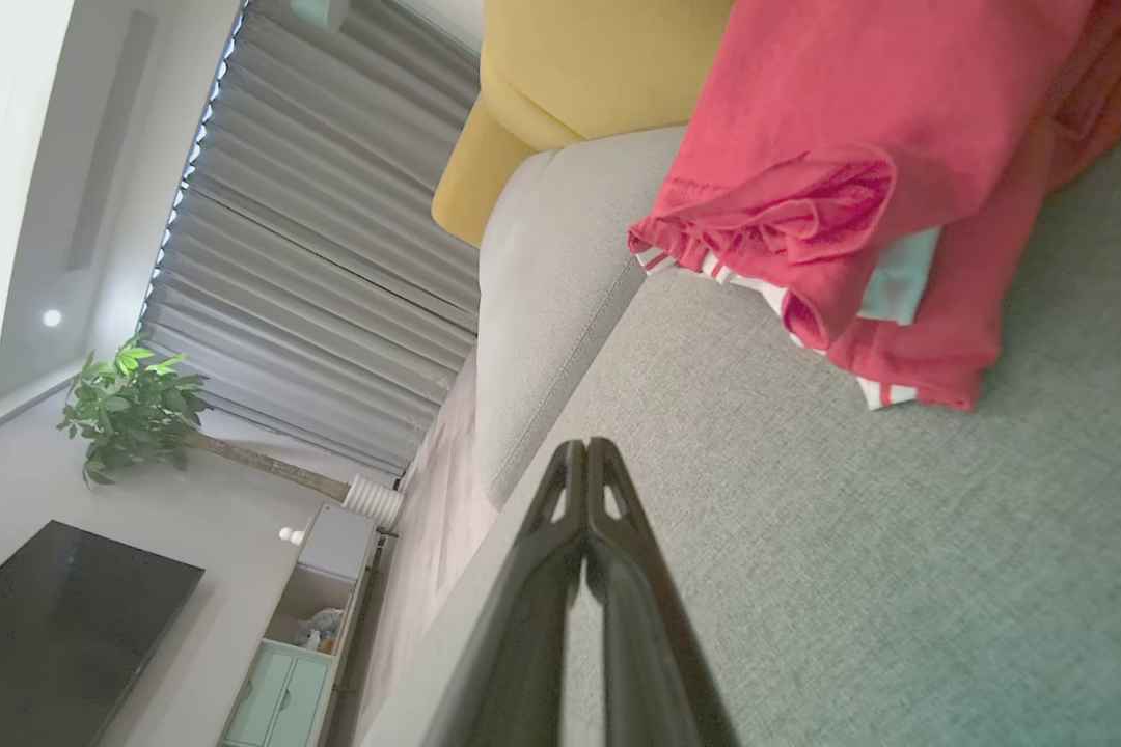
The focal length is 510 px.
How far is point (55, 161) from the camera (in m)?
2.463
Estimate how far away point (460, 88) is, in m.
3.084
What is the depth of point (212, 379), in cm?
360.0
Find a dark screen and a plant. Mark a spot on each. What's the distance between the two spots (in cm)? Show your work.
Dark screen: pixel (31, 634), depth: about 186.2 cm
Plant: pixel (129, 405), depth: about 272.6 cm
Gap in the image plane: about 96.8 cm
Depth gap = 272.6 - 186.2 = 86.4 cm
Distance = sqrt(gap in the image plane^2 + depth gap^2) = sqrt(96.8^2 + 86.4^2) = 129.8 cm
